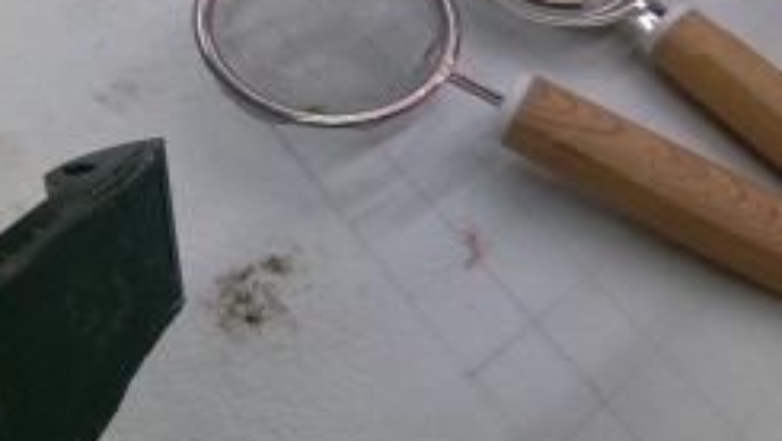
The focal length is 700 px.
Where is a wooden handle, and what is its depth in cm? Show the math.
Location: (668, 186)
Edge pixels: (664, 233), (701, 158)
Apparent span = √((701 - 664)² + (233 - 158)²) = 84 px
True span ≈ 2.0 cm
Depth = focal length × true span / apparent span = 700 × 2.0 / 84 = 16.7 cm
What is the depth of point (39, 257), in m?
0.065
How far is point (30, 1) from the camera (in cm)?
21.0
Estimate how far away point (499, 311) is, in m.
0.169
